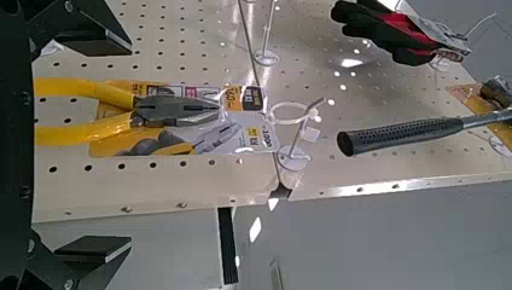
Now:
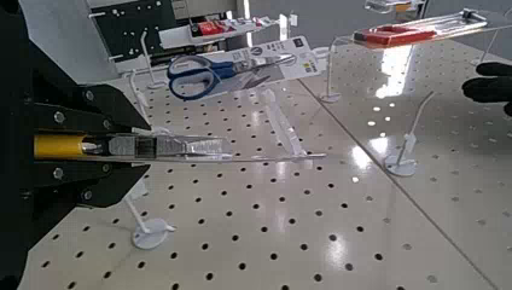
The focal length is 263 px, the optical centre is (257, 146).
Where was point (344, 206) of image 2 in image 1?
[205, 70]
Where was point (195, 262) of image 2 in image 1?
[71, 72]
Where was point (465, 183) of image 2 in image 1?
[303, 80]
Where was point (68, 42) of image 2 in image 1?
out of view
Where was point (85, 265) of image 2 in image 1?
out of view
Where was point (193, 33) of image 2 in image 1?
out of view
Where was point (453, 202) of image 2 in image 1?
[284, 87]
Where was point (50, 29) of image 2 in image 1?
out of view
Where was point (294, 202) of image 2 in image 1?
[168, 57]
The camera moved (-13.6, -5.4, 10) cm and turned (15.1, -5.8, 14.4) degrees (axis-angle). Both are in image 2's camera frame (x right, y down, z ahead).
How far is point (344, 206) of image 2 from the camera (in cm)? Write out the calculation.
Match in image 1: (205, 70)
Lens distortion: small
Corrected for the turn = (205, 70) rotated by (-15.1, 5.8, -14.4) degrees = (225, 152)
Parallax in x = 225 - 344 = -119 px
Pixels from centre = 225 - 257 = -32 px
Depth = (focal length × move right - pixels from centre × move ahead) / parallax = (263 × (-13.6) - (-32) × 10) / (-119) = (-3576.8 - (-320)) / (-119) = -3256.8 / (-119) = 27.4 cm
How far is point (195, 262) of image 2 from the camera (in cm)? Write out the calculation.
Match in image 1: (71, 72)
Lens distortion: small
Corrected for the turn = (71, 72) rotated by (-15.1, 5.8, -14.4) degrees = (108, 186)
Parallax in x = 108 - 195 = -87 px
Pixels from centre = 108 - 257 = -149 px
Depth = (focal length × move right - pixels from centre × move ahead) / parallax = (263 × (-13.6) - (-149) × 10) / (-87) = (-3576.8 - (-1490)) / (-87) = -2086.8 / (-87) = 24.0 cm
